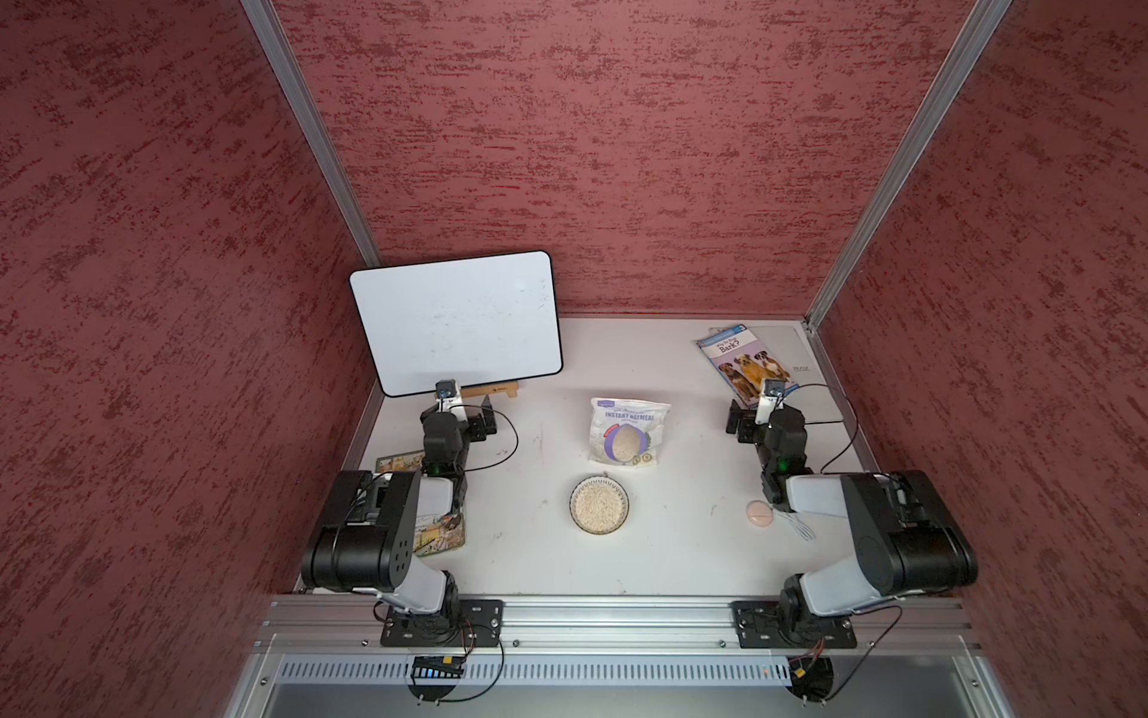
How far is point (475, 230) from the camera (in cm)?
105.9
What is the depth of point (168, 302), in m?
0.576
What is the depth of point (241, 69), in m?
0.699
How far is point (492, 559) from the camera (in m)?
0.828
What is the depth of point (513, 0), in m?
0.715
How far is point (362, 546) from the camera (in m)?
0.451
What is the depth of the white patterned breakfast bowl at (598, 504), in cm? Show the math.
Physical span ≈ 11.4 cm
Edge pixels: (583, 479), (614, 530)
Span in pixels = sqrt((614 - 583)^2 + (530 - 479)^2) = 60 px
Focal length ≈ 430 px
Depth = focal length * physical span / span in pixels = 430 * 11.4 / 60 = 81.7 cm
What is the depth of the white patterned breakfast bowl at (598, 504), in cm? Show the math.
Physical span ≈ 11.7 cm
Edge pixels: (573, 520), (624, 489)
Span in pixels = sqrt((624 - 573)^2 + (520 - 489)^2) = 60 px
Depth = focal length * physical span / span in pixels = 430 * 11.7 / 60 = 83.8 cm
